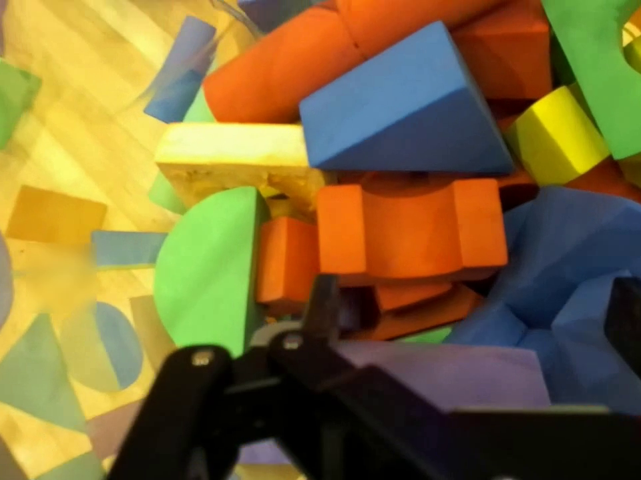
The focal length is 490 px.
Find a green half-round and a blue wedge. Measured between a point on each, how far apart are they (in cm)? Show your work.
Green half-round: pixel (207, 267), depth ≈ 21.1 cm
Blue wedge: pixel (403, 107), depth ≈ 18.7 cm
Offset in the image plane ≈ 10.4 cm
Depth offset = 21.1 − 18.7 = 2.4 cm
Straight-line distance = √(offset in the image plane² + depth offset²) = √(10.4² + 2.4²) = 10.7 cm
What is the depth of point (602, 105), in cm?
19.9
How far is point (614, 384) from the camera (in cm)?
16.0
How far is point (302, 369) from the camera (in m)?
0.103
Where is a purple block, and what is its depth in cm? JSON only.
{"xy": [450, 374], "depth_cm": 15.6}
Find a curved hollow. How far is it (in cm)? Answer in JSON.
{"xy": [410, 229], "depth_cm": 20.8}
